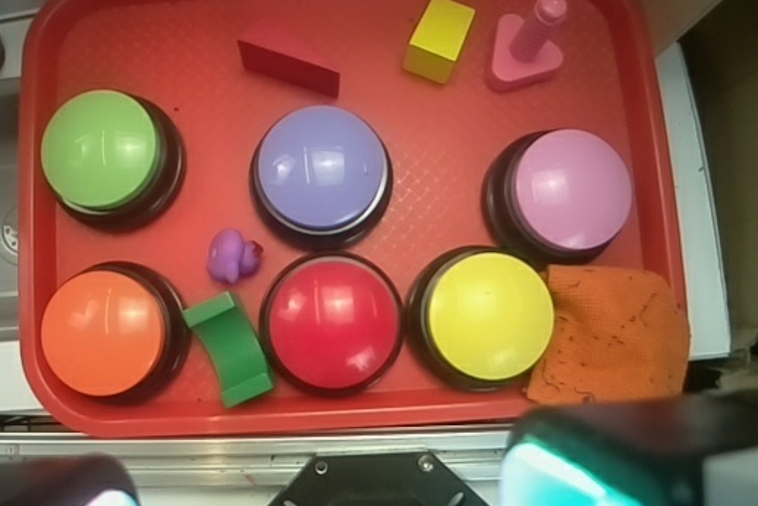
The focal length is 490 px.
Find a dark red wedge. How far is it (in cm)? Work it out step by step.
Position in the image: (288, 62)
Edge pixels: (239, 53), (339, 86)
Span in pixels = √((339 − 239)² + (86 − 53)²) = 105 px
True span ≈ 6.6 cm
Depth = focal length × true span / span in pixels = 490 × 6.6 / 105 = 30.8 cm
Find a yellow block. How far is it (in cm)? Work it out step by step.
Position in the image: (442, 38)
Edge pixels: (415, 31), (461, 48)
Span in pixels = √((461 − 415)² + (48 − 31)²) = 49 px
True span ≈ 2.9 cm
Depth = focal length × true span / span in pixels = 490 × 2.9 / 49 = 29.0 cm
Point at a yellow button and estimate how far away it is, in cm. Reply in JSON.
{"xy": [487, 316], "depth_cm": 26.7}
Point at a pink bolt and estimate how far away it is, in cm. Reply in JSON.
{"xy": [525, 44], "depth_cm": 28.2}
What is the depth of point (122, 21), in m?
0.311
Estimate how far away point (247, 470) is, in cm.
29.1
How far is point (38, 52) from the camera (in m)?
0.302
